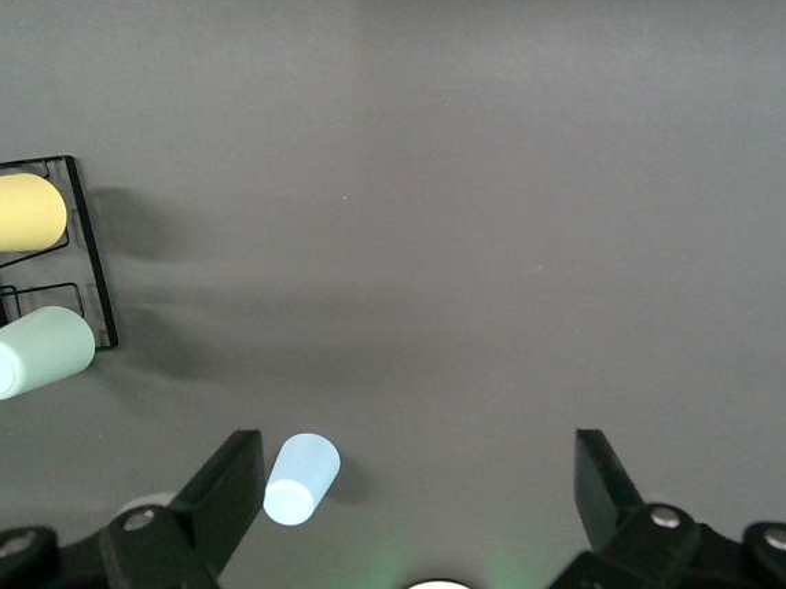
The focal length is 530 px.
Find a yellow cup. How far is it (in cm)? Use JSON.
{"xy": [32, 203], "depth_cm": 49.5}
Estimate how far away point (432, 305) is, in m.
0.60
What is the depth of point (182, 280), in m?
0.61
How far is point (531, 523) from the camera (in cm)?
66.5
